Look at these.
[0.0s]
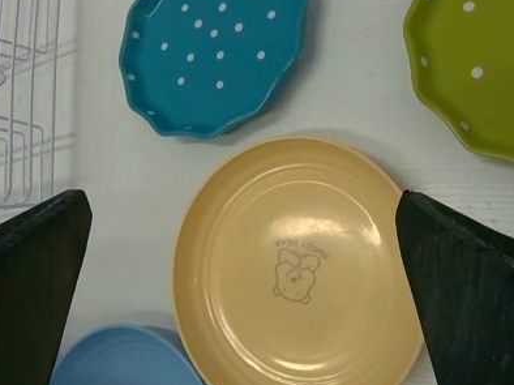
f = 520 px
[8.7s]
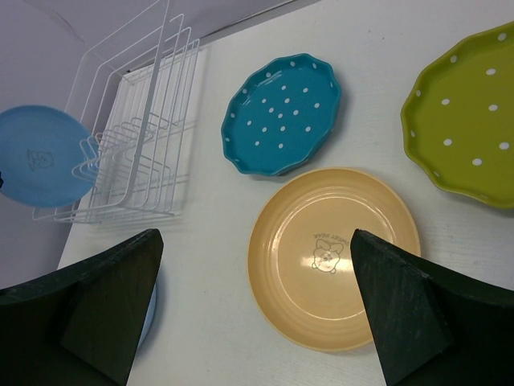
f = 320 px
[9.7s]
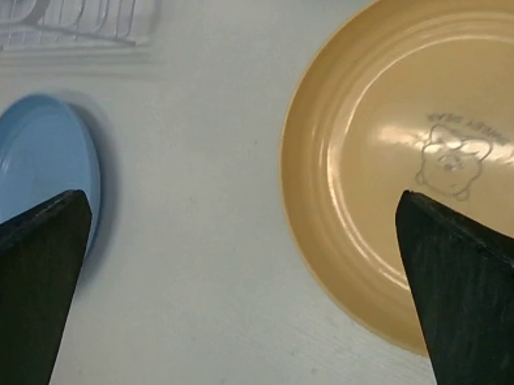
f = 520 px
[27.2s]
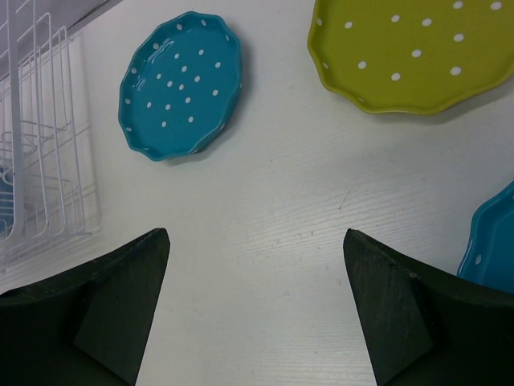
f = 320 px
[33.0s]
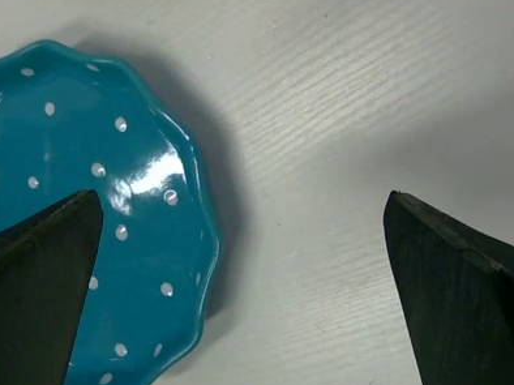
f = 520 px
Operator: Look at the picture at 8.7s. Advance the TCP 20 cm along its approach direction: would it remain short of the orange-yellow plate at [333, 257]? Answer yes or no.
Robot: No.
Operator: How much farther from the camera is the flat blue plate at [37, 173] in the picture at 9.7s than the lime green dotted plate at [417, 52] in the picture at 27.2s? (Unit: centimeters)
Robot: 22.5
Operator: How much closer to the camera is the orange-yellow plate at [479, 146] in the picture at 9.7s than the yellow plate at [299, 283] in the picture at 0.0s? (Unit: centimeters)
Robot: 10.2
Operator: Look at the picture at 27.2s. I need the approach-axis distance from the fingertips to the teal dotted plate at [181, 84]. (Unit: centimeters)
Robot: 28.9
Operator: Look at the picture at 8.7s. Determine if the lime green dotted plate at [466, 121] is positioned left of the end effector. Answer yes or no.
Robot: No.
